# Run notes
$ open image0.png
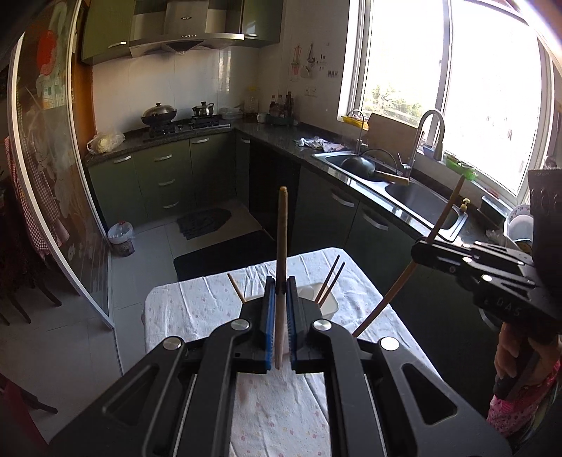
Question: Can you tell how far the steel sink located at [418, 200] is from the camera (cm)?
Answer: 96.4

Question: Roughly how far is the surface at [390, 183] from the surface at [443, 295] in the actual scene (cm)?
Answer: 55.6

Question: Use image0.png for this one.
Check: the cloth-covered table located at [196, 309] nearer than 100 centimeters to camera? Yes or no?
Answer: yes

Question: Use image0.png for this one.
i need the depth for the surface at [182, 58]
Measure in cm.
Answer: 139.6

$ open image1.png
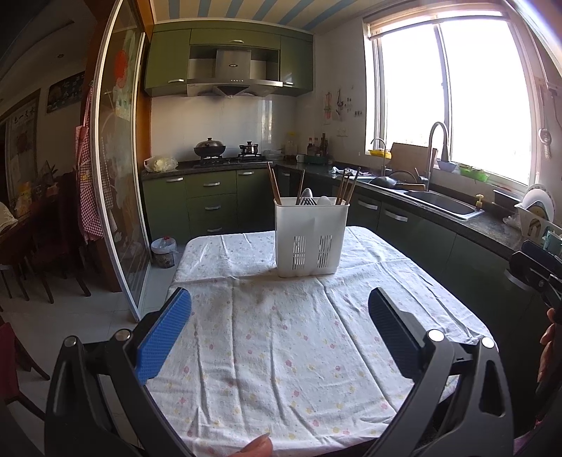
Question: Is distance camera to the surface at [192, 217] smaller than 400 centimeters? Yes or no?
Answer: yes

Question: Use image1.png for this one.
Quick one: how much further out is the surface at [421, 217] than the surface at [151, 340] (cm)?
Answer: 64.5

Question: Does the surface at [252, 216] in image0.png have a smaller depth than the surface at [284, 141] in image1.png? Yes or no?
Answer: yes

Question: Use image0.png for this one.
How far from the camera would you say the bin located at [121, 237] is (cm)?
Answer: 134.5

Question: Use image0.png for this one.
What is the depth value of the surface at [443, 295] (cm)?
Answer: 57.6

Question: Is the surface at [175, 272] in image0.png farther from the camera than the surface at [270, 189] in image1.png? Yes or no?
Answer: no

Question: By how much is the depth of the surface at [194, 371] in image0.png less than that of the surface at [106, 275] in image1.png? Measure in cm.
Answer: 116.6

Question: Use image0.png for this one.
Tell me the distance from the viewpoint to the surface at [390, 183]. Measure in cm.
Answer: 90.2

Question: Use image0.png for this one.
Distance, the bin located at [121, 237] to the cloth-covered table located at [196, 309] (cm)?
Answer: 136.0

